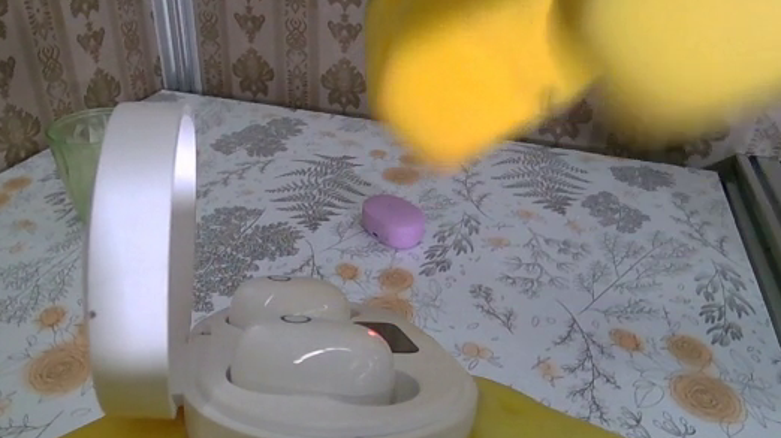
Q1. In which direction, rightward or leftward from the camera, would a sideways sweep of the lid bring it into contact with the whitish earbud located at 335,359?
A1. Rightward

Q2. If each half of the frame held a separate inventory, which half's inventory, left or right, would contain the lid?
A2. Left

